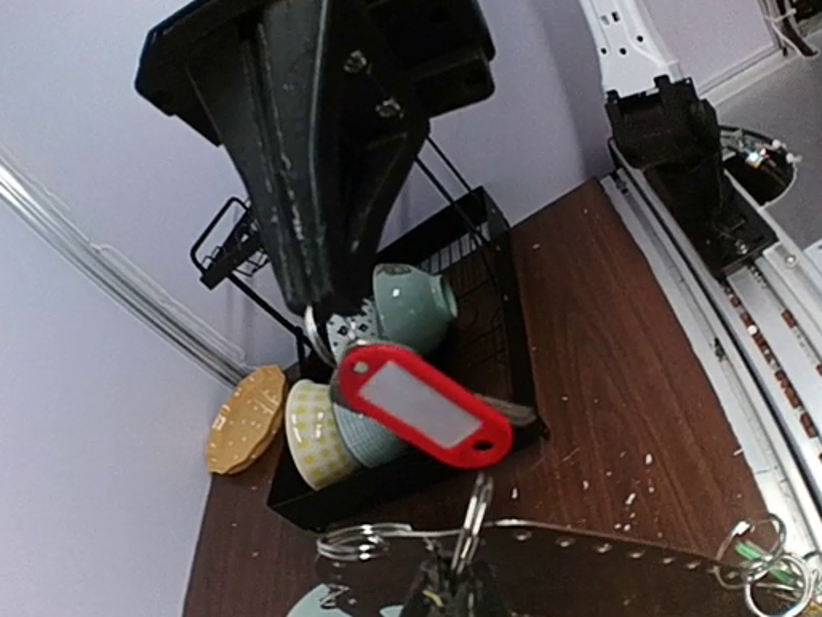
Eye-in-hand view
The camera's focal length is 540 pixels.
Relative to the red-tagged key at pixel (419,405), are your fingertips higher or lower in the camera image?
lower
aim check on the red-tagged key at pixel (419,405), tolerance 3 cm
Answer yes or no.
yes
